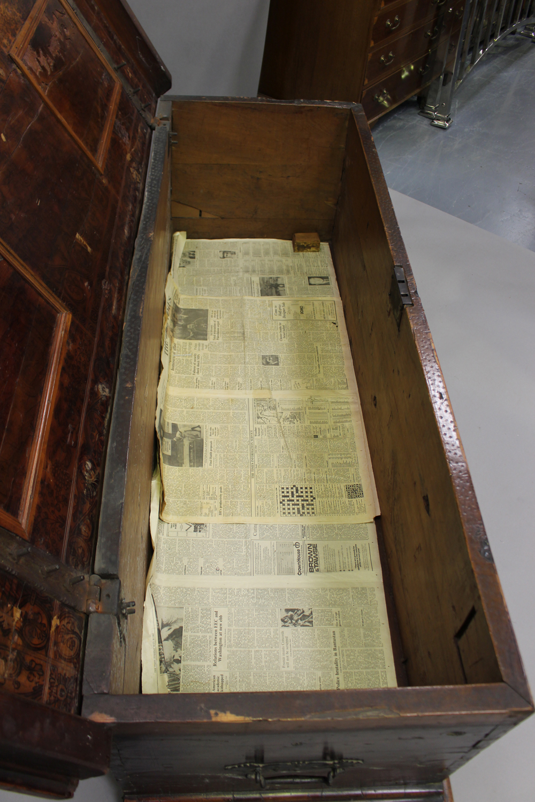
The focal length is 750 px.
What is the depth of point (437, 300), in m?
1.989
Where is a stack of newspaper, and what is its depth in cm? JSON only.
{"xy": [261, 484], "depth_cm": 140.0}
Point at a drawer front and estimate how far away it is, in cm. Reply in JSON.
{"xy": [401, 51], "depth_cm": 252.6}
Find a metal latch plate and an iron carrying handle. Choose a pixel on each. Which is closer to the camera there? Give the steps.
Metal latch plate: pixel (399, 293), depth ≈ 127.5 cm
Iron carrying handle: pixel (293, 778), depth ≈ 110.6 cm
Compare the depths: 110.6 < 127.5
Closer to the camera: iron carrying handle
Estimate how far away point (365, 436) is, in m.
1.488
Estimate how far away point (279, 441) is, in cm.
147.1
